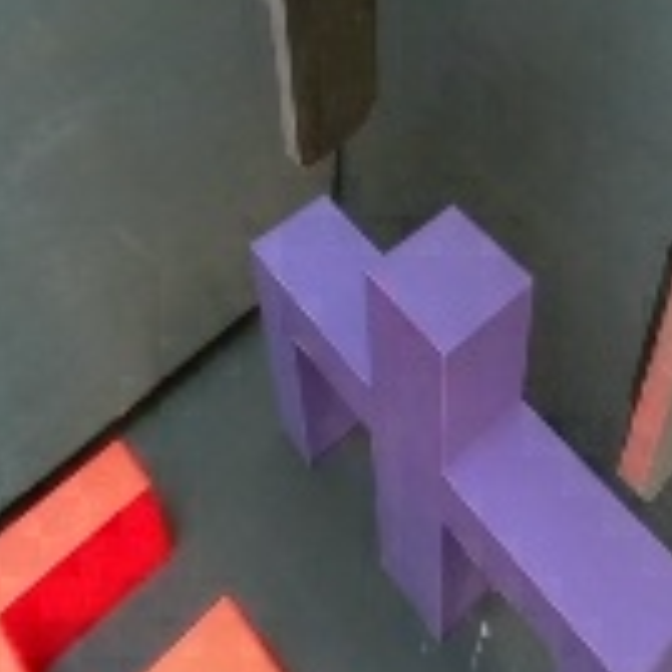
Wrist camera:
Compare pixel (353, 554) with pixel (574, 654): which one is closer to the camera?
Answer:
pixel (574, 654)
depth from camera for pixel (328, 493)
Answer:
11.3 in
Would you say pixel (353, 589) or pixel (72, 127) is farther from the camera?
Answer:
pixel (72, 127)
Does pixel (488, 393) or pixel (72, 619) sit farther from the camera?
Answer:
pixel (72, 619)
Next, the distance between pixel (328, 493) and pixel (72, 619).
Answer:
3.6 in
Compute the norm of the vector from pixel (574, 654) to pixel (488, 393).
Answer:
2.1 in
